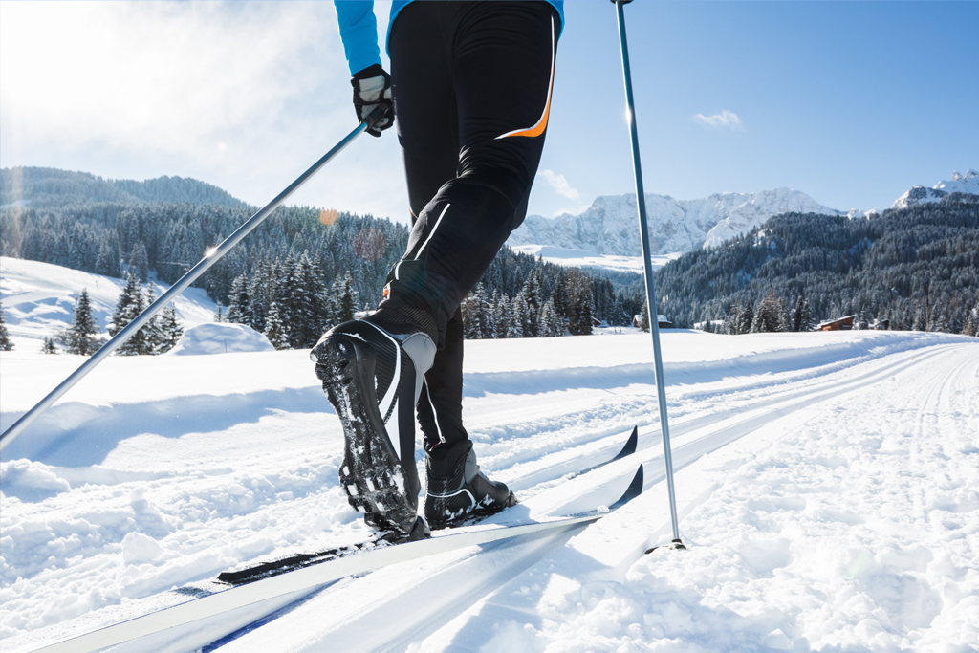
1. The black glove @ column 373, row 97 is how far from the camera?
Estimated at 1.066 m.
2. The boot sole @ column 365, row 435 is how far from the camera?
Estimated at 0.666 m.
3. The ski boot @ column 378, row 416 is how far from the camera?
Estimated at 0.660 m.
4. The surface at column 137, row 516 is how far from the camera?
Estimated at 1.088 m.
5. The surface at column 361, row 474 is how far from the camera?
Estimated at 0.690 m.
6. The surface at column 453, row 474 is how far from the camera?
Estimated at 1.028 m.
